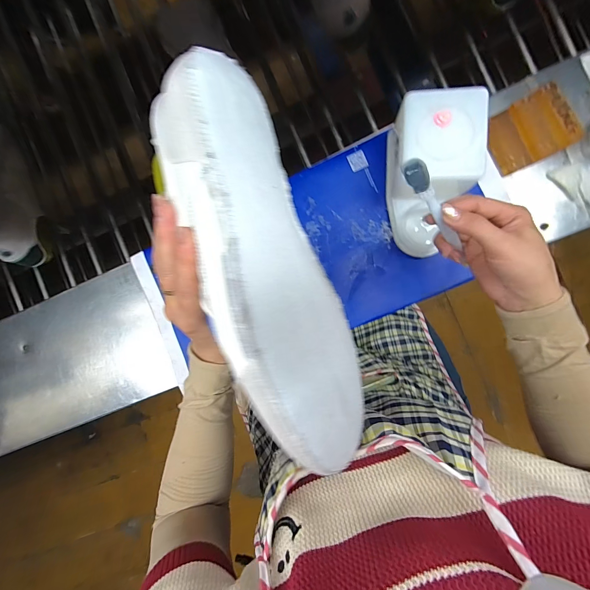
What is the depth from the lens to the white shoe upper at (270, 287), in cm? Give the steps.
Opposite edges: (181, 54), (336, 472)
Physical span parallel to the image plane ≈ 31.0 cm
Apparent span = √((336 − 181)² + (472 − 54)²) = 446 px
Focal length ≈ 290 px
Depth = focal length × physical span / apparent span = 290 × 31.0 / 446 = 20.2 cm
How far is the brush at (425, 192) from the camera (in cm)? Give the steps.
Opposite edges: (411, 159), (457, 250)
Physical span parallel to the image plane ≈ 9.6 cm
Apparent span = √((457 − 411)² + (250 − 159)²) = 102 px
Depth = focal length × physical span / apparent span = 290 × 9.6 / 102 = 27.3 cm
